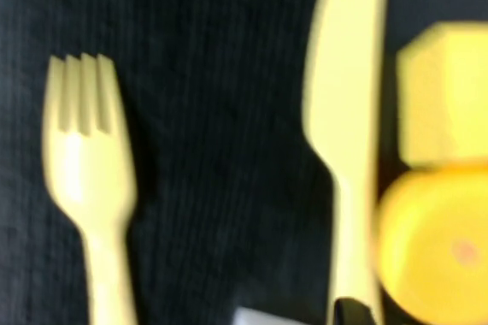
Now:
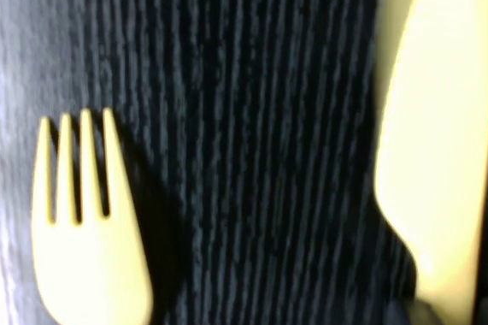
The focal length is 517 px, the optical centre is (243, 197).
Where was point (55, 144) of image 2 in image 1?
[65, 77]
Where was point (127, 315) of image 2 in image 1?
[111, 202]
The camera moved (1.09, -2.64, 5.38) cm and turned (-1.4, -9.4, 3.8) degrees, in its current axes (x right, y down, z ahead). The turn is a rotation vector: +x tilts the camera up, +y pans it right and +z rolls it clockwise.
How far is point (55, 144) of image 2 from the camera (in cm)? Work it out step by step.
In image 1: (65, 77)
Lens distortion: small
Without the rotation = (65, 77) rotated by (1.4, 9.4, -3.8) degrees = (147, 78)
Parallax in x = 147 - 55 = 92 px
Pixels from centre = 147 - 243 = -96 px
Depth = (focal length * move right - pixels from centre * move ahead) / parallax = (517 * 1.09 - (-96) * 5.38) / 92 = (563.53 - (-516.48)) / 92 = 1080.01 / 92 = 11.7 cm
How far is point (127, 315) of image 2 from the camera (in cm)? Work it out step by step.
In image 1: (111, 202)
Lens distortion: small
Without the rotation = (111, 202) rotated by (1.4, 9.4, -3.8) degrees = (199, 195)
Parallax in y = 195 - 315 = -120 px
Pixels from centre = 195 - 197 = -2 px
Depth = (focal length * move down - pixels from centre * move ahead) / parallax = (517 * (-2.64) - (-2) * 5.38) / (-120) = (-1364.88 - (-10.76)) / (-120) = -1354.12 / (-120) = 11.3 cm
